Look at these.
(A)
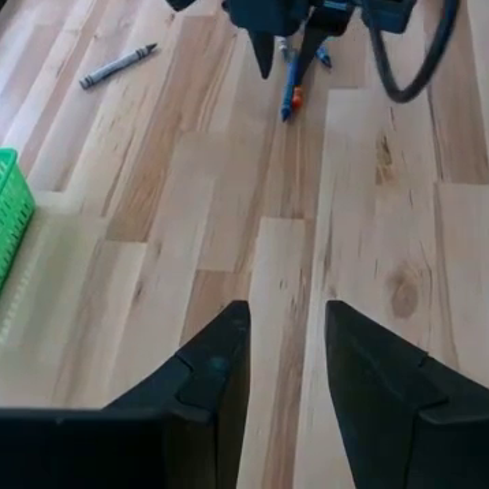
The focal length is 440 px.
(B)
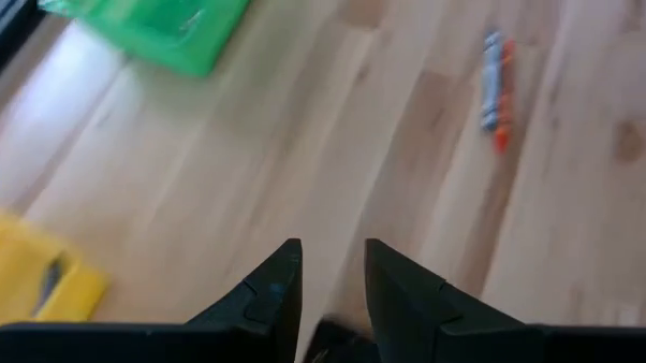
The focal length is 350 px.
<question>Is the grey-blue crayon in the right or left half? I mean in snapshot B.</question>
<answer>Right.</answer>
